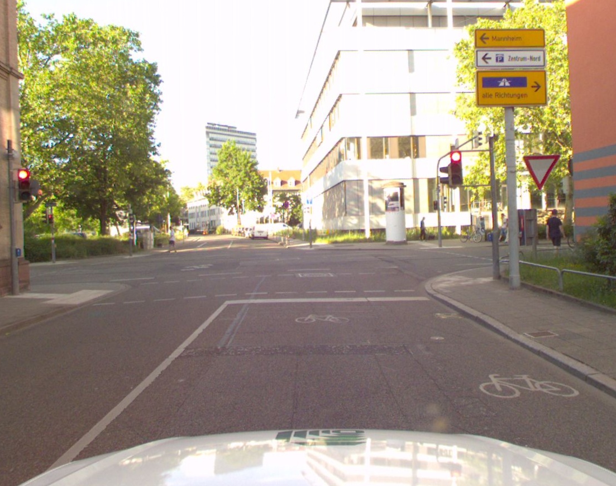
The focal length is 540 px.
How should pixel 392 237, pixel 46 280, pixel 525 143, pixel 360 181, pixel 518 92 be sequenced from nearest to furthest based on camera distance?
pixel 518 92, pixel 46 280, pixel 392 237, pixel 525 143, pixel 360 181

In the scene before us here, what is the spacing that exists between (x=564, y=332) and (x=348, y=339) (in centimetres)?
285

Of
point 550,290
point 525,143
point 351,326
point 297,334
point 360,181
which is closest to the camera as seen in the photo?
point 297,334

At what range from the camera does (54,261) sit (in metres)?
32.6

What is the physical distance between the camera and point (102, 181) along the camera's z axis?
4199 cm

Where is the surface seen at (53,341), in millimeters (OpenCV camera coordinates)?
(-3877, 1478, 8410)

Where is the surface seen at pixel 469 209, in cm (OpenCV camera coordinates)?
(1448, -302, 4806)

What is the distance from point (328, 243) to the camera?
4137 centimetres

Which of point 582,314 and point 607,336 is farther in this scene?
point 582,314

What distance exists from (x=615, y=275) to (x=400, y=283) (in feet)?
18.5

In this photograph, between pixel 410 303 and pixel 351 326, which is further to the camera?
pixel 410 303

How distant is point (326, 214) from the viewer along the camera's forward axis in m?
61.5

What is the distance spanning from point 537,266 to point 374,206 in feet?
112

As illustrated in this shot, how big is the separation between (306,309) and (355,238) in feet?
101

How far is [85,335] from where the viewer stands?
28.3ft

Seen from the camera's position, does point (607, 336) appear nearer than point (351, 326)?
Yes

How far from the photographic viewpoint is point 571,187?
18.4 metres

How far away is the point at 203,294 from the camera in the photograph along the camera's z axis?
1300 cm

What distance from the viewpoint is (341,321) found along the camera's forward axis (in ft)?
29.0

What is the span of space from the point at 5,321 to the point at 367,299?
22.4 ft

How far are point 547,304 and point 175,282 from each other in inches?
429

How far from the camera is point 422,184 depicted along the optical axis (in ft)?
156

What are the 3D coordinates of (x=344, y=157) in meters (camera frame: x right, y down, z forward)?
(3.31, -7.47, 47.30)
